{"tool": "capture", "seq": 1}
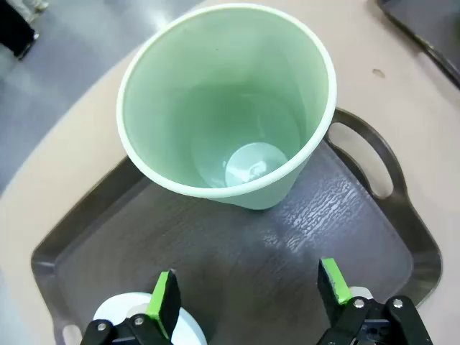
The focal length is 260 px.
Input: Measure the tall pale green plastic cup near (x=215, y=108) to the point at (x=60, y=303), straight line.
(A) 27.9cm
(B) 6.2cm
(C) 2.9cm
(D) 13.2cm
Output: A
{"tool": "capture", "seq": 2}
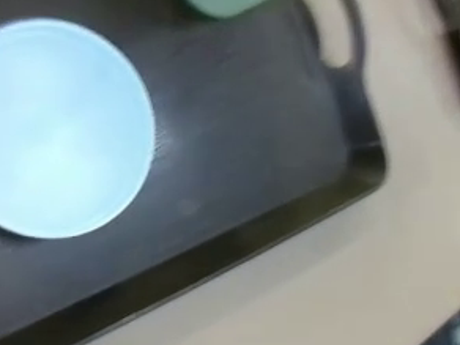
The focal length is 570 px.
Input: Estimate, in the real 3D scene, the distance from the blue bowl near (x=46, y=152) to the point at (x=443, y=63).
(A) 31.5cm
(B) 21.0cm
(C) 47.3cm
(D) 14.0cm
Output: C
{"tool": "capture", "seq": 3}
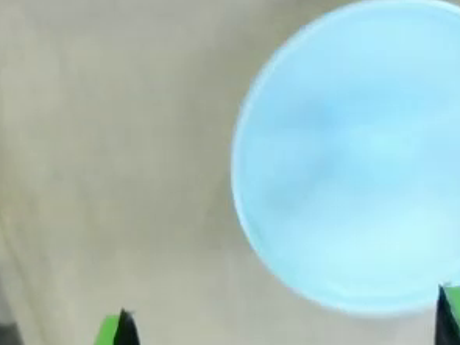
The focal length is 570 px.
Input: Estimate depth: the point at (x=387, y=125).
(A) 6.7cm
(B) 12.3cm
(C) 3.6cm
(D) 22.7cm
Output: D
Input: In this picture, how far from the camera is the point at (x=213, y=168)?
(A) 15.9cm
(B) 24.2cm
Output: B
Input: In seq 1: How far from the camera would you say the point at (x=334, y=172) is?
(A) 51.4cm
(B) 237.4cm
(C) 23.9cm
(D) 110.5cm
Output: C
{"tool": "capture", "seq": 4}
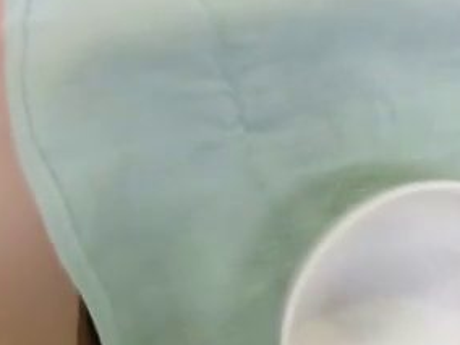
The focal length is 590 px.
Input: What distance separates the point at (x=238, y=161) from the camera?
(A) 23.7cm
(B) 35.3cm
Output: A
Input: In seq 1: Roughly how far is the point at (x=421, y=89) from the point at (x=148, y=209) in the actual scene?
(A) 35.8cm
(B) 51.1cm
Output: A
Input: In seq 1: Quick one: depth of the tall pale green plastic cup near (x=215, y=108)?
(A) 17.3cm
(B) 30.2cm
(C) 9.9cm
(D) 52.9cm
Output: A
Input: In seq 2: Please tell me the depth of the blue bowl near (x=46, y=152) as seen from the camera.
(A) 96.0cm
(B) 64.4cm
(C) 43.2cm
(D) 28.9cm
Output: D
